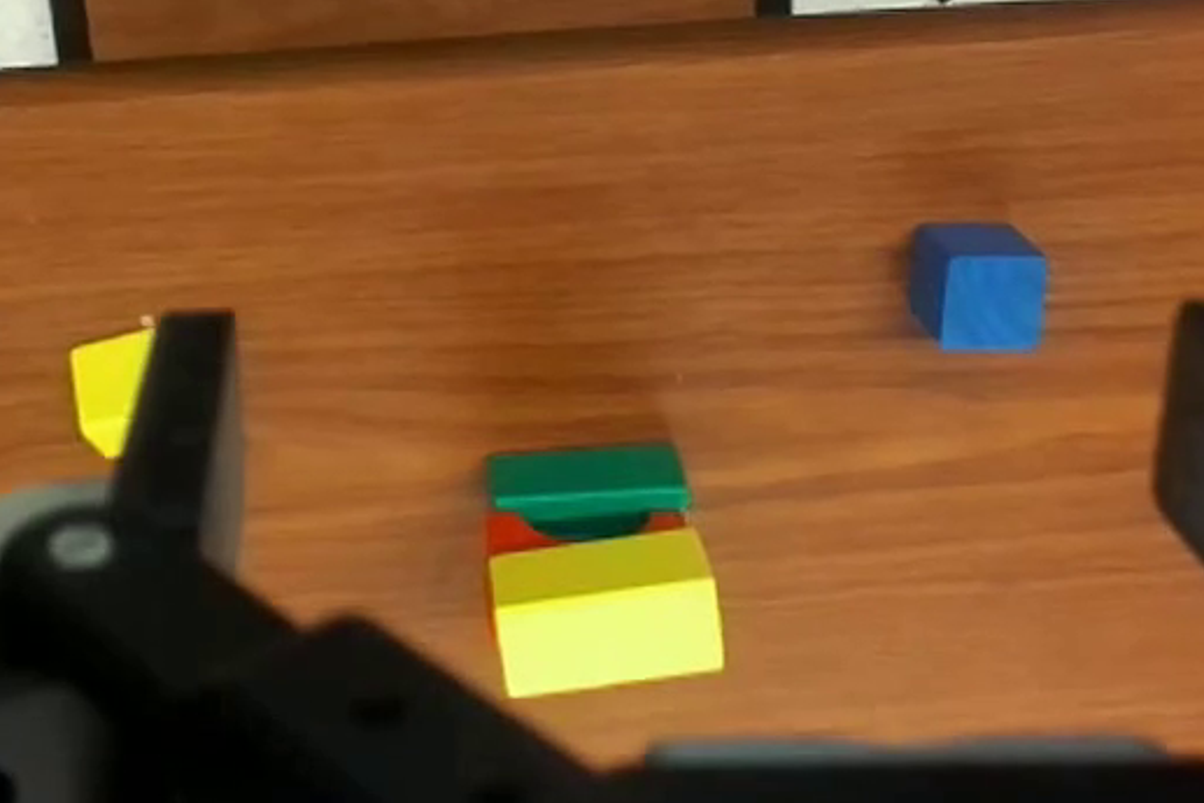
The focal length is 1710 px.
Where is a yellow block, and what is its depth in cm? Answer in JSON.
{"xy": [602, 603], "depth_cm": 48.1}
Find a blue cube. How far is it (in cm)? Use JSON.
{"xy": [974, 266], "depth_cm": 49.8}
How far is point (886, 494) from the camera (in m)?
0.554
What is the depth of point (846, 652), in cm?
57.3
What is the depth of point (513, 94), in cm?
51.4
